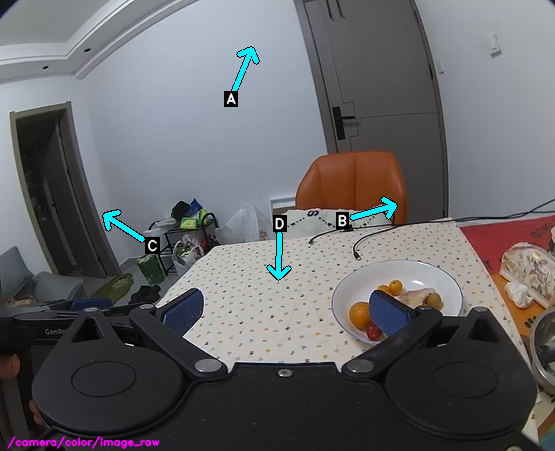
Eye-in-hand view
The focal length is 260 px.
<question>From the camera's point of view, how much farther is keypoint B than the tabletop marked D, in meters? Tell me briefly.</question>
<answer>Approximately 0.32 m.</answer>
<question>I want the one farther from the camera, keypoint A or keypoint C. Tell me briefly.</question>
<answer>Keypoint C is the more distant one.</answer>
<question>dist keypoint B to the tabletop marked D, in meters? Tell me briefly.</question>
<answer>They're about 0.55 m apart.</answer>
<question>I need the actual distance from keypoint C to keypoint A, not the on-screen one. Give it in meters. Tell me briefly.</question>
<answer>2.23 m or so.</answer>
